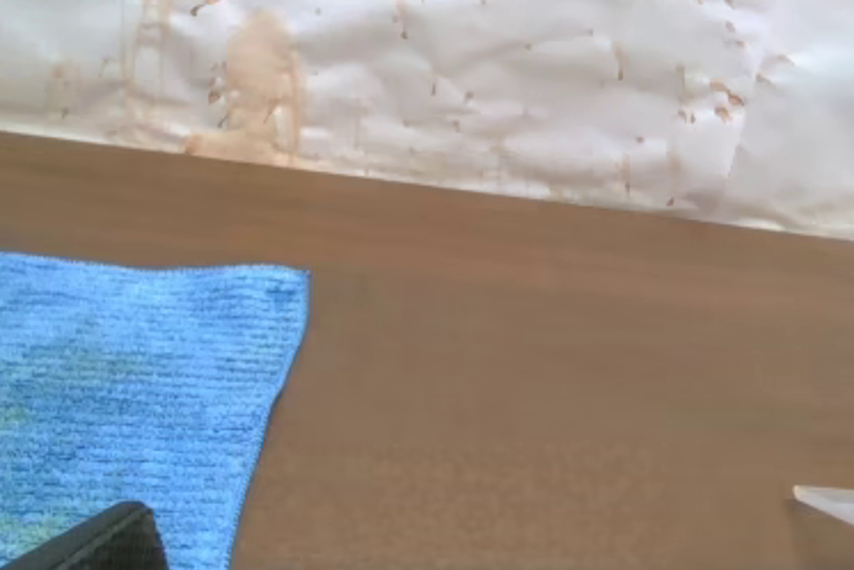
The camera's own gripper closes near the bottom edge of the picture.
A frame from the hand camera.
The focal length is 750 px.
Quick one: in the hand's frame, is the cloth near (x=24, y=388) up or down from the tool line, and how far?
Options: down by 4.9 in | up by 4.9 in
down by 4.9 in
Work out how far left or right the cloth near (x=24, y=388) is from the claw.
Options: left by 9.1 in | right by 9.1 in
left by 9.1 in
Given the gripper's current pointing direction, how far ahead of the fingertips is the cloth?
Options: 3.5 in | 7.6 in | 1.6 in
7.6 in
